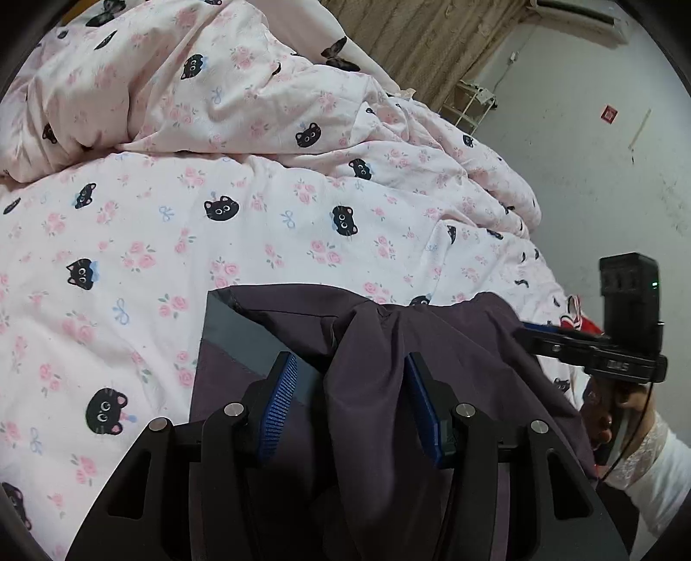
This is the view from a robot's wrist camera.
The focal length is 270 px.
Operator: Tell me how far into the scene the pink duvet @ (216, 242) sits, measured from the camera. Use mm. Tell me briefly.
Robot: Seen from the camera, the pink duvet @ (216, 242) lies at a depth of 191mm.
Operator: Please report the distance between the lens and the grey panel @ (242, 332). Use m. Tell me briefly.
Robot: The grey panel @ (242, 332) has a depth from the camera of 0.130m.
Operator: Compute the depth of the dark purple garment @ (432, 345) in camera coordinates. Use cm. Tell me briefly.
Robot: In camera coordinates, the dark purple garment @ (432, 345) has a depth of 14.3cm.
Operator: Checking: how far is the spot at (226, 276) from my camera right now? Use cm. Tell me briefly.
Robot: The distance between the lens and the spot at (226, 276) is 17.9cm.
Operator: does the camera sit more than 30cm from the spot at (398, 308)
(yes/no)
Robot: no
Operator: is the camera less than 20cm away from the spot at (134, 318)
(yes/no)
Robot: yes
